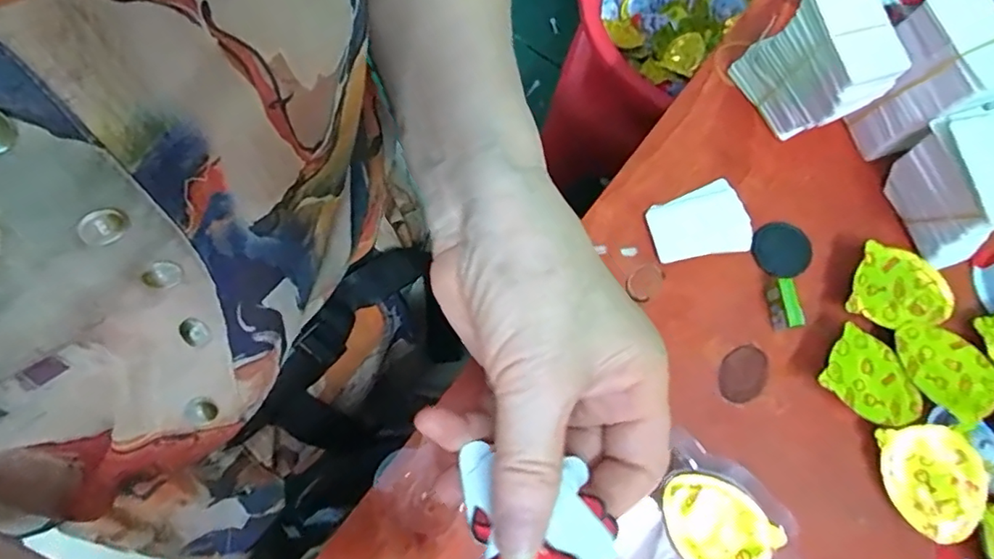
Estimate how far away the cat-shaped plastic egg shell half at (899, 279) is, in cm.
28.6
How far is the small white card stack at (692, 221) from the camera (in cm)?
30.9
